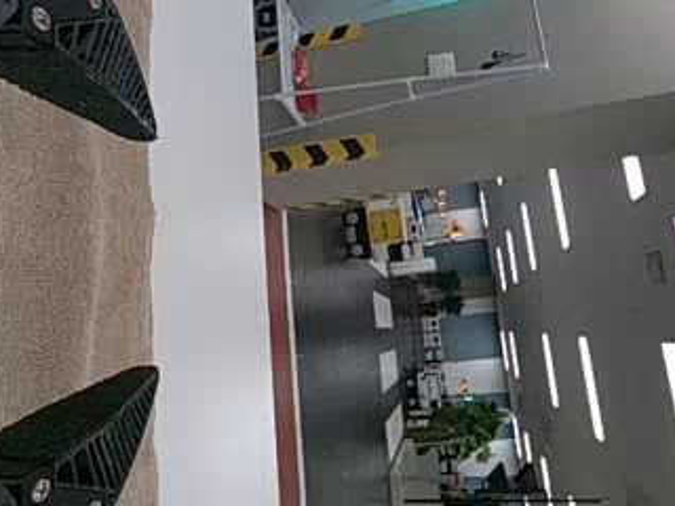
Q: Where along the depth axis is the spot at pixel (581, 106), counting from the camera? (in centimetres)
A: Approx. 200.5 centimetres
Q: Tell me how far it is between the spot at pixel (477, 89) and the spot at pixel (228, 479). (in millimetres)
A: Approx. 2085 millimetres
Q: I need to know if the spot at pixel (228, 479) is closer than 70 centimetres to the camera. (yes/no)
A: Yes
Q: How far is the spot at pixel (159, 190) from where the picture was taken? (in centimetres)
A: Approx. 42.0 centimetres
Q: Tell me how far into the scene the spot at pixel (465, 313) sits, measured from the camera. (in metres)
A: Approx. 9.788 metres
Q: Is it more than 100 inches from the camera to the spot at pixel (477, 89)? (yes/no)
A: No
